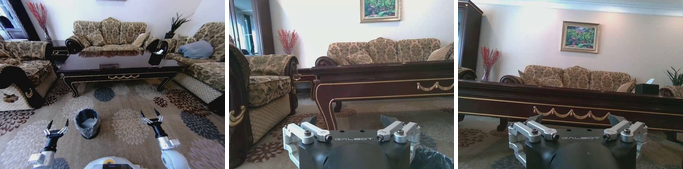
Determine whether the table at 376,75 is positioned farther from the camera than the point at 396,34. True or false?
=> False.
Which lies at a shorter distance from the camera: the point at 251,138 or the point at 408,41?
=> The point at 251,138.
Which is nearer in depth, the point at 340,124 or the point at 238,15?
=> The point at 340,124.
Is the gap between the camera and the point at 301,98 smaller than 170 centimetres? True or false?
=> False.
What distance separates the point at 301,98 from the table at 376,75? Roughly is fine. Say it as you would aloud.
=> One hundred eighty-four centimetres.
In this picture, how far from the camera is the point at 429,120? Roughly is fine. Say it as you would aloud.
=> One hundred twenty-two centimetres.
